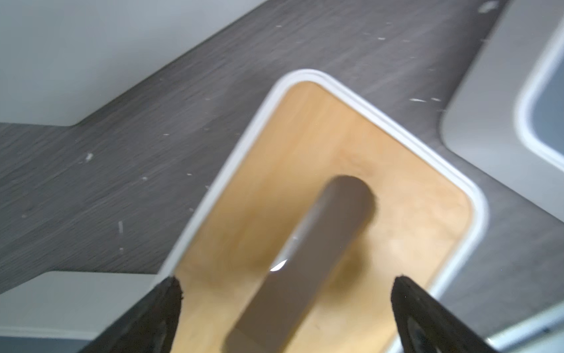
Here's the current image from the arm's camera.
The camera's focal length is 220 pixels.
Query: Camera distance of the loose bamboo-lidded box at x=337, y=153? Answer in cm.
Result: 10.5
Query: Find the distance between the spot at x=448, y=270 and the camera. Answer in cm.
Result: 10.9
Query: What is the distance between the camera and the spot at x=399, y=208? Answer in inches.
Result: 4.2
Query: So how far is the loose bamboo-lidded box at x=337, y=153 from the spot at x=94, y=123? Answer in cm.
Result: 18.7
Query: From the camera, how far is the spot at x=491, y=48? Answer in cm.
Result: 14.6
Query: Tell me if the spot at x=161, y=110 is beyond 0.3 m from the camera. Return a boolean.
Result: False
